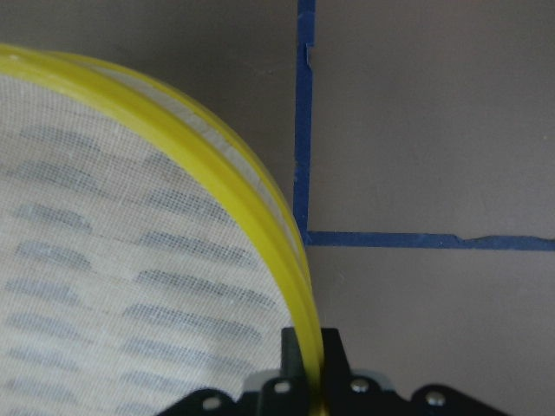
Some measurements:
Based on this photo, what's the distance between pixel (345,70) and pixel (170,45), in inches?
Roughly 4.1in in a straight line.

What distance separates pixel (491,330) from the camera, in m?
Roughly 0.282m.

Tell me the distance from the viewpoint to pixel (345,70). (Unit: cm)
It's 23.9cm away.

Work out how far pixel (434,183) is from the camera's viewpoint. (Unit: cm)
25.6cm from the camera.

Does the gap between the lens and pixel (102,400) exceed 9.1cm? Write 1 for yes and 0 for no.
1

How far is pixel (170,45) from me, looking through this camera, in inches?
9.3in or so.

